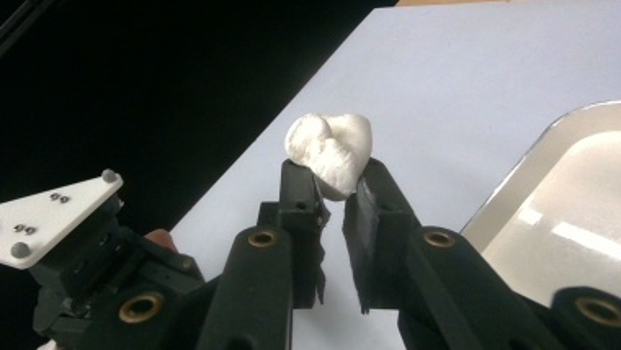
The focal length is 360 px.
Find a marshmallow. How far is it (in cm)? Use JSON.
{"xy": [327, 143], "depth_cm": 9.5}
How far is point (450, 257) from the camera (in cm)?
6.4
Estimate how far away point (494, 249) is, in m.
0.203
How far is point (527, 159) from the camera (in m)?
0.205
